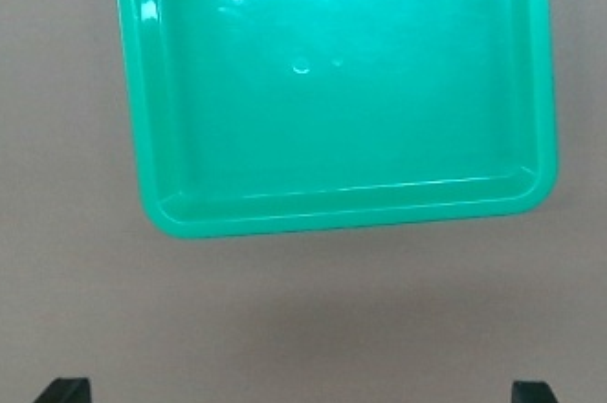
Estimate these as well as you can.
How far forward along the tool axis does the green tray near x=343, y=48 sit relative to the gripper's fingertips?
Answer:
0.425 m
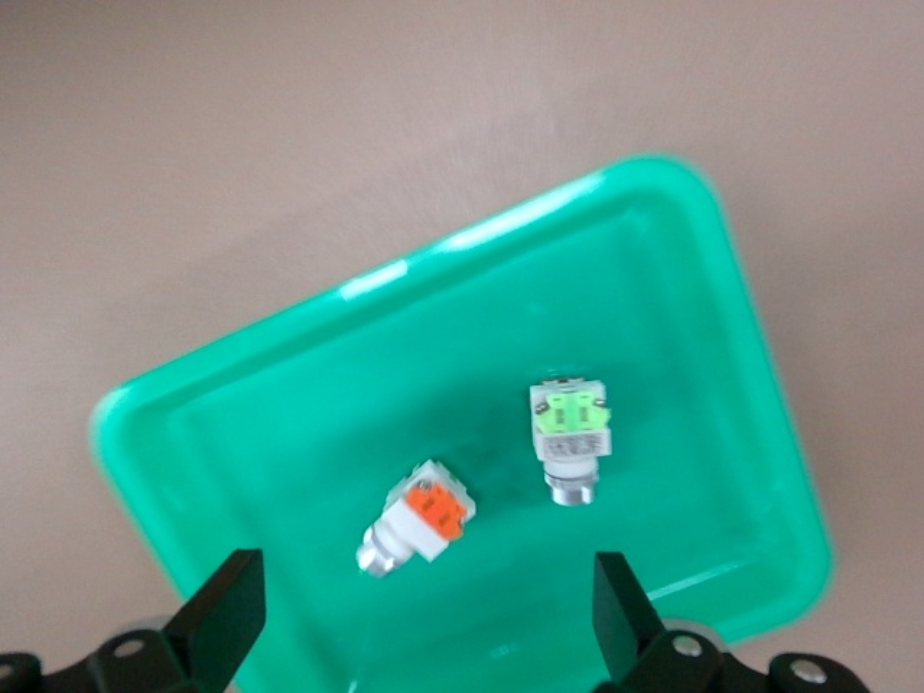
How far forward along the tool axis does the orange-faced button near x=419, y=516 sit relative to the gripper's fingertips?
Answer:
0.122 m
